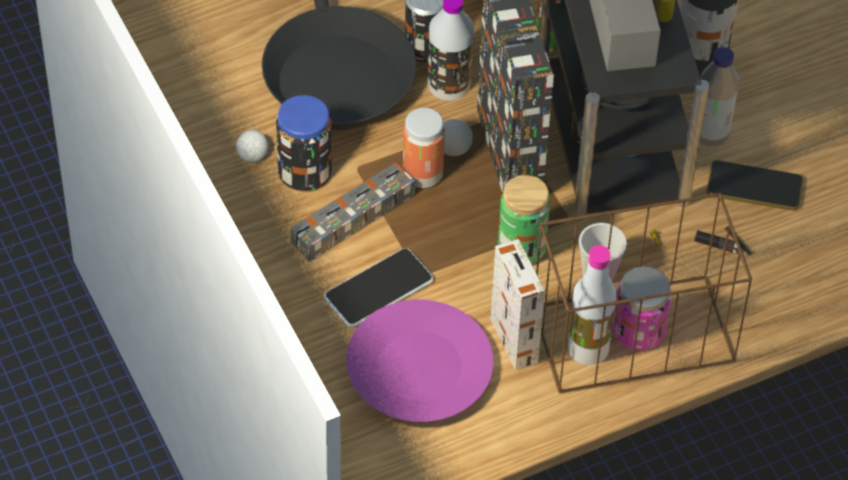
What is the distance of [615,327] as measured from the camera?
387.7 centimetres

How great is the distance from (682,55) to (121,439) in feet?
4.27

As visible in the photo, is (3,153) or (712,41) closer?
(712,41)

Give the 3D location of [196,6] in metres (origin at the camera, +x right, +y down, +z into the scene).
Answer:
(-0.364, -0.374, 4.262)

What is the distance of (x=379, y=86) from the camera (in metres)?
4.17

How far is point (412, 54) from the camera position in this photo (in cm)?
415.2

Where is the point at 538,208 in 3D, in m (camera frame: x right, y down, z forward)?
(0.166, -0.046, 3.861)

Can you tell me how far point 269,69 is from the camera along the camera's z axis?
13.608ft

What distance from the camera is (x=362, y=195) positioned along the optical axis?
3.99m

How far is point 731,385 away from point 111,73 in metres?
1.01

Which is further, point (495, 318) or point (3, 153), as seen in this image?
point (3, 153)

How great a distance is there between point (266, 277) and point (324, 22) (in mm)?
487

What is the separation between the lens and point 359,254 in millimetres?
3975

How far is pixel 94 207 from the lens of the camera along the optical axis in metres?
4.41

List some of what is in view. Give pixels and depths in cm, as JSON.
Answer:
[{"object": "bottle", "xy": [592, 318], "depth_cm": 377.1}, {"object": "ball", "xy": [457, 137], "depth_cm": 404.7}]

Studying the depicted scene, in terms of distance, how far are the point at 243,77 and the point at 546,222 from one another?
2.165ft

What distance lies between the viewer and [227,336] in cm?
377.6
